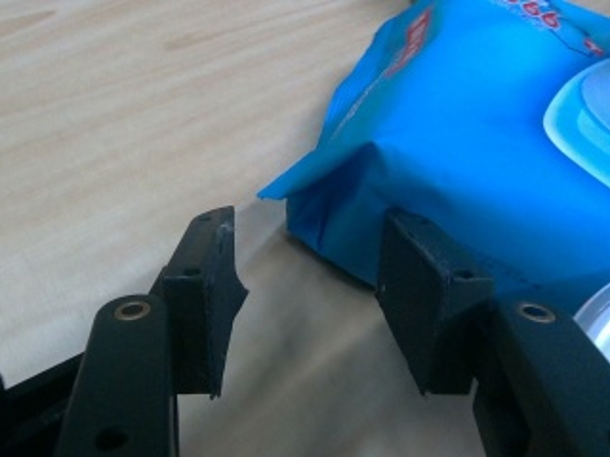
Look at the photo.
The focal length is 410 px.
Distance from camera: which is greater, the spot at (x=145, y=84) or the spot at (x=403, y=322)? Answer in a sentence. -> It's the spot at (x=145, y=84).
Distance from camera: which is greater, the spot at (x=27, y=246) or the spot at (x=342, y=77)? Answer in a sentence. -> It's the spot at (x=342, y=77).
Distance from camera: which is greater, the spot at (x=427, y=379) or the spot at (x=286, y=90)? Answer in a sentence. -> It's the spot at (x=286, y=90).
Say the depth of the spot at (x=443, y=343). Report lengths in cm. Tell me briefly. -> About 7.8 cm from the camera.
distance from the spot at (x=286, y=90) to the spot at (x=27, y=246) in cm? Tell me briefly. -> Best guess: 12.5 cm.
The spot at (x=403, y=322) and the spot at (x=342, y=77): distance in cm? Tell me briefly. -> About 14.3 cm.
